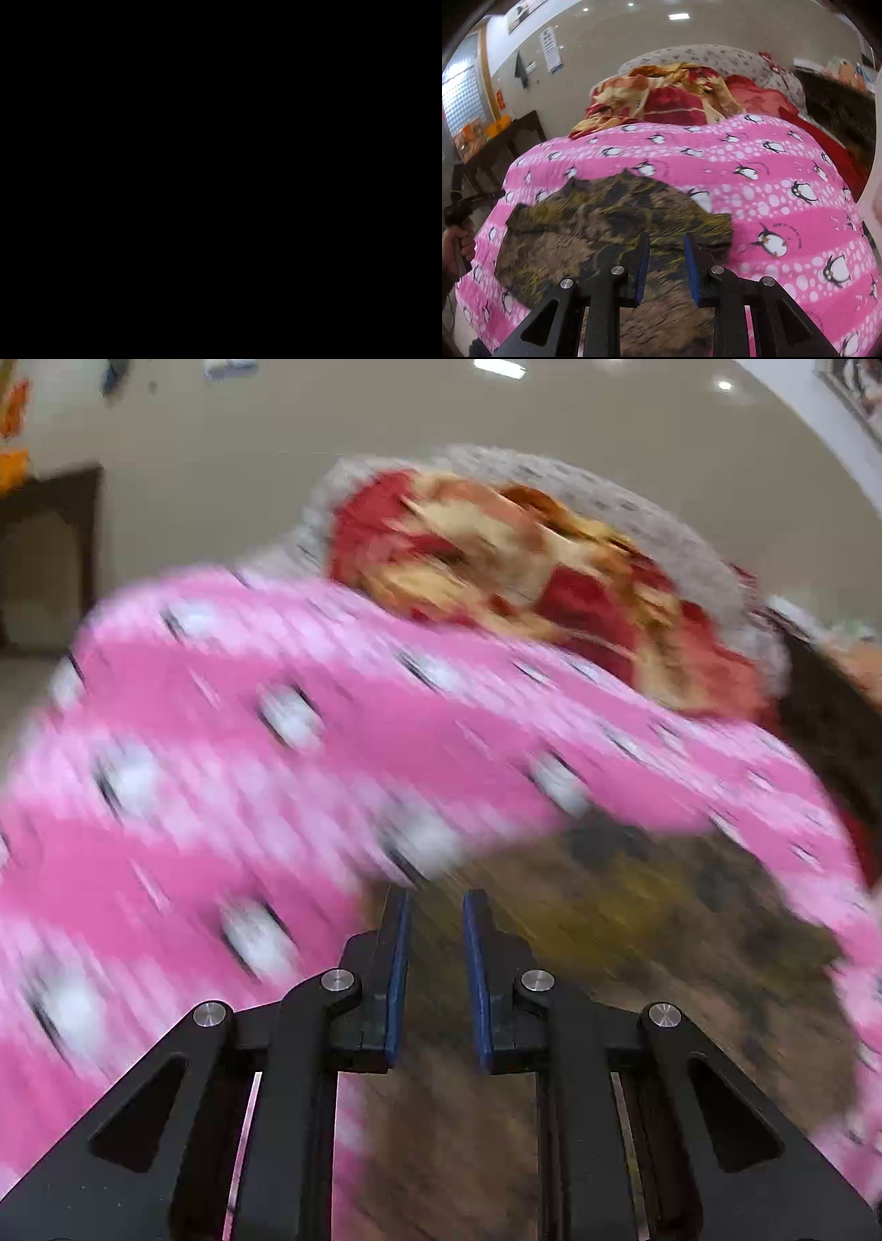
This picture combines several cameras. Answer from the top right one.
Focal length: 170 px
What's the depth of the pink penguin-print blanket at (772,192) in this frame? ~234 millimeters
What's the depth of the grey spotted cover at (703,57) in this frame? ~664 millimeters
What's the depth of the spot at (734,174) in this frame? ~281 millimeters
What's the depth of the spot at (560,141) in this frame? ~511 millimeters
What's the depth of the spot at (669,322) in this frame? ~147 millimeters
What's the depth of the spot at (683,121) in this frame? ~673 millimeters
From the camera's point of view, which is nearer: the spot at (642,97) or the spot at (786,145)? The spot at (786,145)
